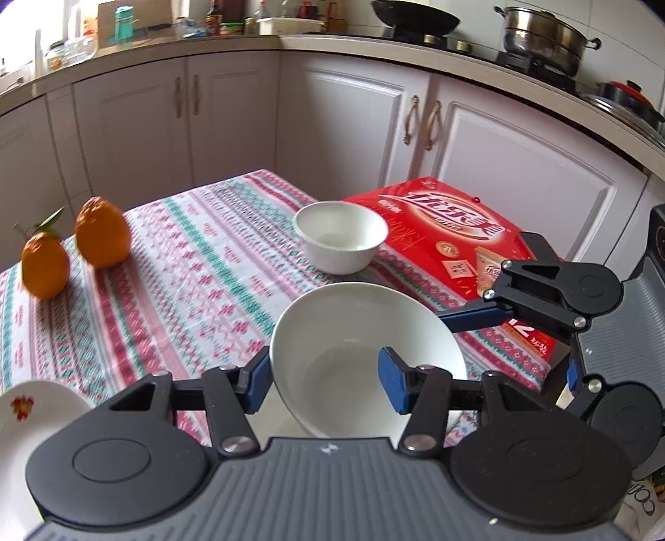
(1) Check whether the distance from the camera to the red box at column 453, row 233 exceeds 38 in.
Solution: no
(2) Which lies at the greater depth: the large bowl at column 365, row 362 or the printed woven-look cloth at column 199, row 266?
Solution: the printed woven-look cloth
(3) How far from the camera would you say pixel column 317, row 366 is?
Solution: 7 in
